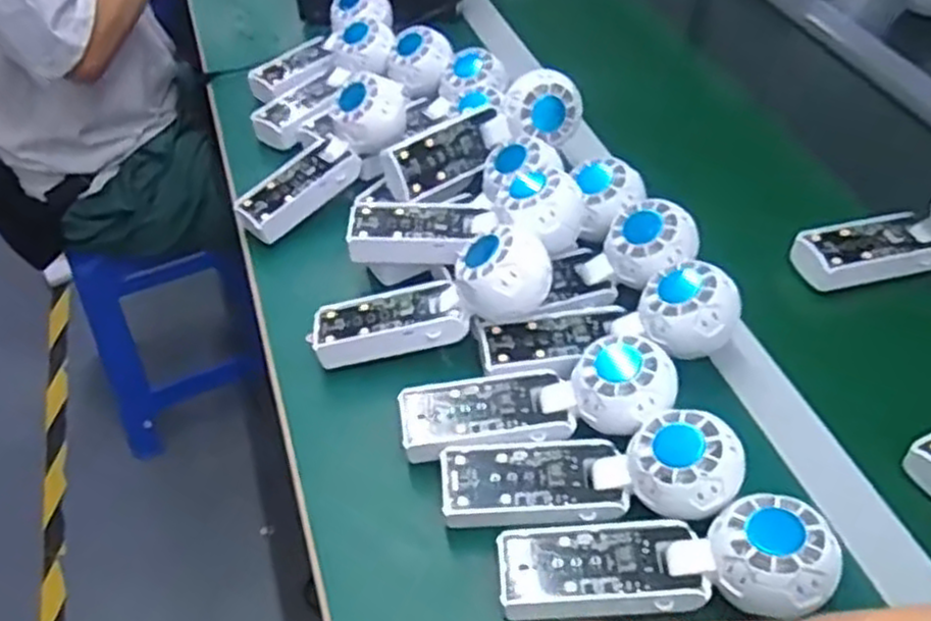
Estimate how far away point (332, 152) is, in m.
0.638
